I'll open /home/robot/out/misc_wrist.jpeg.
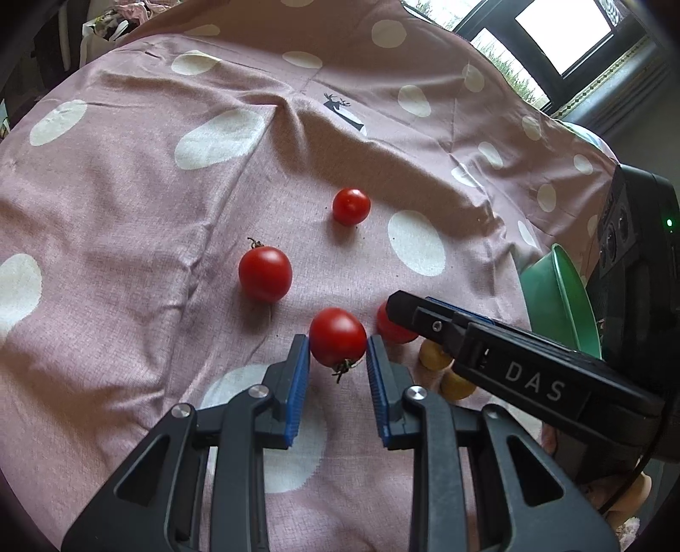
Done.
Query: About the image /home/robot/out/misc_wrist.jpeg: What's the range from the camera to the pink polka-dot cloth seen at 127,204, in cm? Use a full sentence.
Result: The distance between the lens and the pink polka-dot cloth seen at 127,204 is 10.9 cm.
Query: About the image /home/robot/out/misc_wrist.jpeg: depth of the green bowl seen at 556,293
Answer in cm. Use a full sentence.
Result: Seen from the camera, the green bowl seen at 556,293 lies at a depth of 18.1 cm.
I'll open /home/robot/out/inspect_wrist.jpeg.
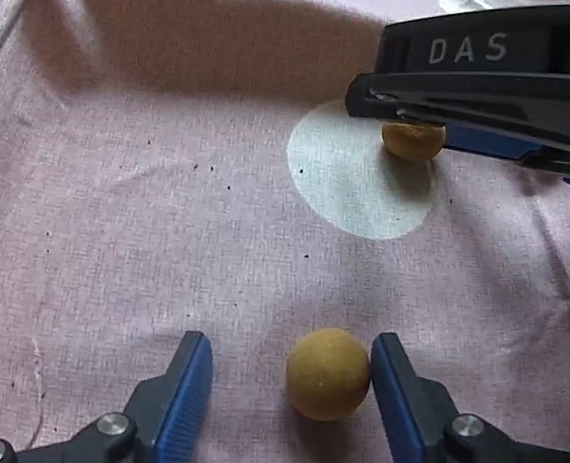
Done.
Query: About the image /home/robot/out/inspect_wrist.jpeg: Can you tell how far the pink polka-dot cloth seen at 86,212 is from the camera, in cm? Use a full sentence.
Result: Seen from the camera, the pink polka-dot cloth seen at 86,212 lies at a depth of 13.2 cm.
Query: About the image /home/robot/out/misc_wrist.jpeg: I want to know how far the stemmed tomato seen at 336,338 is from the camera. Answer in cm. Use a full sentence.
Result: The camera's distance to the stemmed tomato seen at 336,338 comes out to 11.2 cm.
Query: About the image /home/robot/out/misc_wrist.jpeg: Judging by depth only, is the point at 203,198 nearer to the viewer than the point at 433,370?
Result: Yes.
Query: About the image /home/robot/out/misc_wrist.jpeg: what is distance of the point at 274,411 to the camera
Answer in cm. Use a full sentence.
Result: The z-distance from the camera to the point at 274,411 is 7.1 cm.
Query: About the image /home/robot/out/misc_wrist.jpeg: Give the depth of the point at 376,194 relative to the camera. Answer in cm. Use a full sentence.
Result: The distance between the lens and the point at 376,194 is 21.8 cm.
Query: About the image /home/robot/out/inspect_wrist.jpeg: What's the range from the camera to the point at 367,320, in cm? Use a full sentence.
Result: The camera's distance to the point at 367,320 comes out to 14.1 cm.
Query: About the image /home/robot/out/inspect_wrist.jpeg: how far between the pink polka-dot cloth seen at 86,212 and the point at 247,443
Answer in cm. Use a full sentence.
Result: The distance from the pink polka-dot cloth seen at 86,212 to the point at 247,443 is 8.9 cm.
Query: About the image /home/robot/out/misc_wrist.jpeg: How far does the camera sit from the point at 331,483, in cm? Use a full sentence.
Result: Along the camera's viewing axis, the point at 331,483 is 10.2 cm out.
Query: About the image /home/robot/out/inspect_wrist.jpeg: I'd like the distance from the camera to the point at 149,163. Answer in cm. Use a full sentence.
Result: Seen from the camera, the point at 149,163 lies at a depth of 14.7 cm.
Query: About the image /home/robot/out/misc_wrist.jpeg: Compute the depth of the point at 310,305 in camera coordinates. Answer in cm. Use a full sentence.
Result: The estimated depth of the point at 310,305 from the camera is 14.8 cm.
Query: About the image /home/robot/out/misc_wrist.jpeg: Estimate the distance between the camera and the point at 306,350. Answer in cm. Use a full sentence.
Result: Looking through the camera, the point at 306,350 is about 10.8 cm away.
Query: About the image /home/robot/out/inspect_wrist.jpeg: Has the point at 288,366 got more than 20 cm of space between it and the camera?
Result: No.
